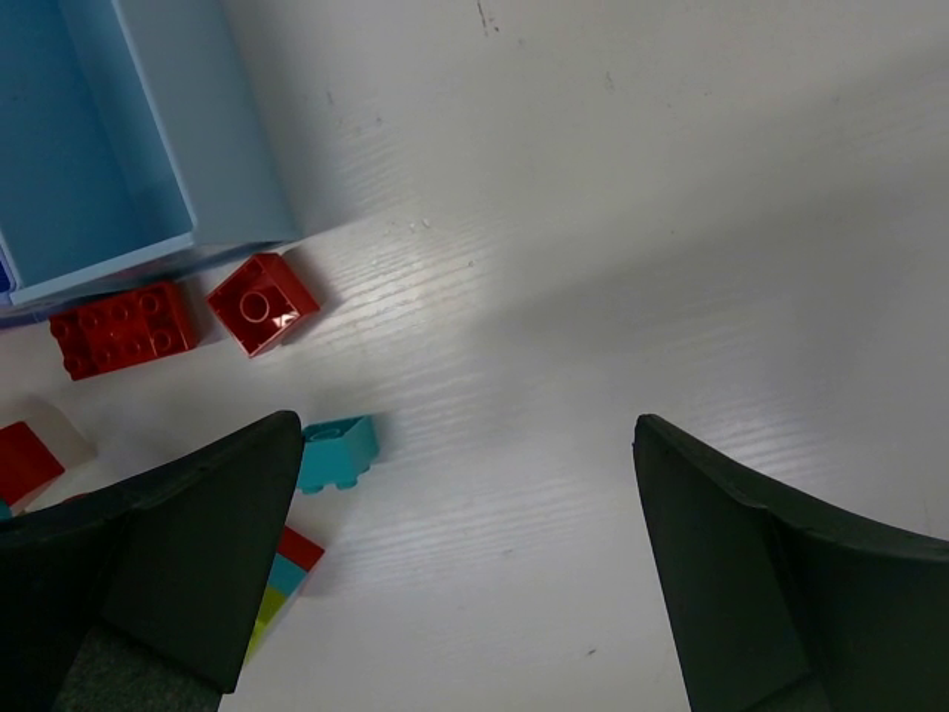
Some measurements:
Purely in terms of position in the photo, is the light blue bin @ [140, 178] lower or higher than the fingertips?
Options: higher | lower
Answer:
higher
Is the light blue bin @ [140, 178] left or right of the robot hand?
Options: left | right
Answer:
left
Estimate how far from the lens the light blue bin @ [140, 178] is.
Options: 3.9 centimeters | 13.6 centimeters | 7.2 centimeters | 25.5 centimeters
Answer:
25.5 centimeters
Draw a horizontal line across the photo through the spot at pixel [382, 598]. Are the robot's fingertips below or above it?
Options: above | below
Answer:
above
